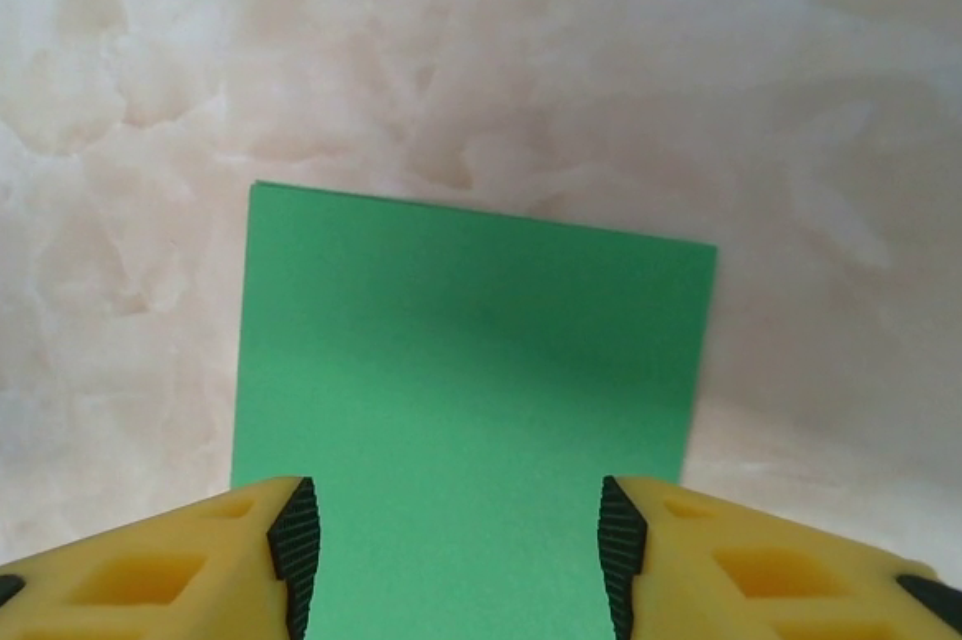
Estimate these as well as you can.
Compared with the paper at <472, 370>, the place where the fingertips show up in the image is lower.
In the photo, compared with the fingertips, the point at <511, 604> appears lower.
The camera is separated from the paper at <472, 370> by 12.7 centimeters.
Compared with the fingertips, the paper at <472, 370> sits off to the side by 0.3 centimeters to the right.
